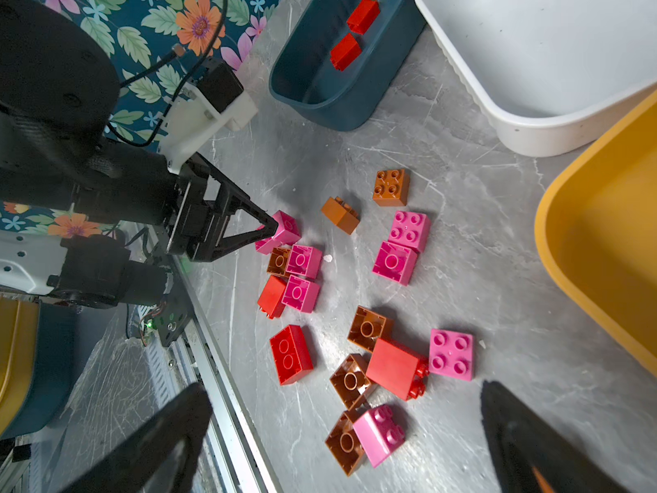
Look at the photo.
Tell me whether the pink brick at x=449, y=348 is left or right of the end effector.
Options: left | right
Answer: right
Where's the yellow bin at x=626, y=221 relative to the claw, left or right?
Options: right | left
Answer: right
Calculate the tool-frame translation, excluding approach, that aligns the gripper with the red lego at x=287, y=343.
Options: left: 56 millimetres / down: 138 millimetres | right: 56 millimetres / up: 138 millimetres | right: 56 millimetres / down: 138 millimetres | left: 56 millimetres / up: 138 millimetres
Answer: left: 56 millimetres / down: 138 millimetres
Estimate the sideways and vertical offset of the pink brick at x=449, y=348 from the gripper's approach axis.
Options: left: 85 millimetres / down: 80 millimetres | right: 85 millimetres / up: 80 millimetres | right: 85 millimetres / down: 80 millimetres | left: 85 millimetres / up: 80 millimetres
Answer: right: 85 millimetres / down: 80 millimetres
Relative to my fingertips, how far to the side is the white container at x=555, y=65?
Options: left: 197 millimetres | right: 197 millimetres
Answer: right: 197 millimetres
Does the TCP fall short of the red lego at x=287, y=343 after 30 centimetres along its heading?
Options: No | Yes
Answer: No
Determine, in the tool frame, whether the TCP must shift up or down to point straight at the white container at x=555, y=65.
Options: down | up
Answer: up
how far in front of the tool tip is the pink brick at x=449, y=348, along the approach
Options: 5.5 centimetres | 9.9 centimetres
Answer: 9.9 centimetres
